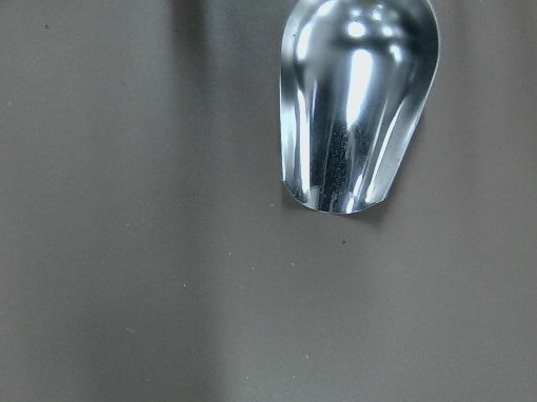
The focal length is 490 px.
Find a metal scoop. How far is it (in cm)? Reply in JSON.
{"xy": [358, 98], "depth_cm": 31.4}
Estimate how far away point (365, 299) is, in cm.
33.4
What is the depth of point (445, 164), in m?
0.337
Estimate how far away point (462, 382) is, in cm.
33.4
